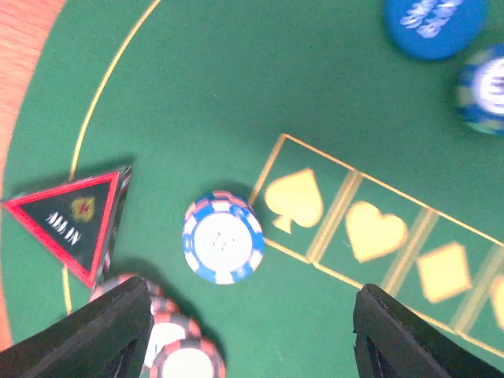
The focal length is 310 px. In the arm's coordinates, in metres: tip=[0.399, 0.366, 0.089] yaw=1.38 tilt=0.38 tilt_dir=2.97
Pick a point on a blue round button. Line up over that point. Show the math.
Blue round button: at (433, 29)
Where the gripper would land: (257, 249)
Error right in the image ~ 0.086 m
Error up in the image ~ 0.108 m
Image right, in the arm's axes = (cos(yaw), sin(yaw)) = (cos(1.38), sin(1.38)) = (0.190, 0.982)
Image up, in the arm's axes = (-sin(yaw), cos(yaw)) = (-0.982, 0.190)
Move = error right * image right + error up * image up = 0.086 * (0.190, 0.982) + 0.108 * (-0.982, 0.190) = (-0.090, 0.105) m
Goal = tip + move = (0.399, 0.366) + (-0.090, 0.105) = (0.309, 0.471) m
Length of the move = sqrt((-0.090)**2 + 0.105**2) = 0.138 m
Lined up before moving (within 0.02 m)? 0.138 >= 0.02, so no
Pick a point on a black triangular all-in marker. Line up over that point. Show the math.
Black triangular all-in marker: at (72, 216)
Where the gripper would land: (257, 249)
Error right in the image ~ -0.092 m
Error up in the image ~ 0.015 m
Image right, in the arm's axes = (cos(yaw), sin(yaw)) = (cos(1.38), sin(1.38)) = (0.190, 0.982)
Image up, in the arm's axes = (-sin(yaw), cos(yaw)) = (-0.982, 0.190)
Move = error right * image right + error up * image up = -0.092 * (0.190, 0.982) + 0.015 * (-0.982, 0.190) = (-0.032, -0.087) m
Goal = tip + move = (0.399, 0.366) + (-0.032, -0.087) = (0.367, 0.279) m
Length of the move = sqrt((-0.032)**2 + (-0.087)**2) = 0.093 m
Lined up before moving (within 0.02 m)? 0.093 >= 0.02, so no
